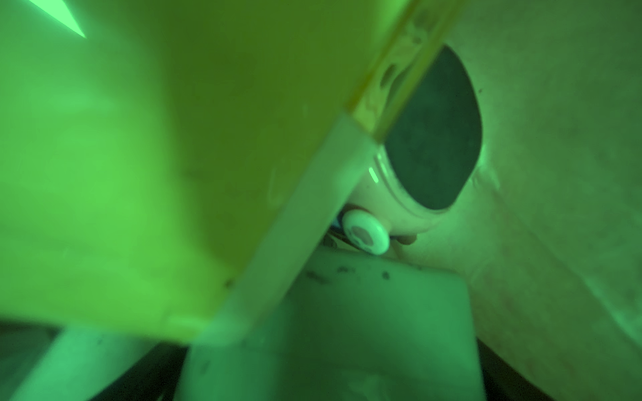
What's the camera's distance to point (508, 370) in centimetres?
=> 6.4
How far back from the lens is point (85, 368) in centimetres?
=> 8.1
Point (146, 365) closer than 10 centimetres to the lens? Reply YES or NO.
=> YES
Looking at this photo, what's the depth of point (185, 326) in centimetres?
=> 5.5
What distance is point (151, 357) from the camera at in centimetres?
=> 6.9
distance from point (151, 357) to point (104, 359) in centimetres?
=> 3.4
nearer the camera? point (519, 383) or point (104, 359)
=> point (519, 383)
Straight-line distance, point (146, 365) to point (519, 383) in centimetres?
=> 10.4
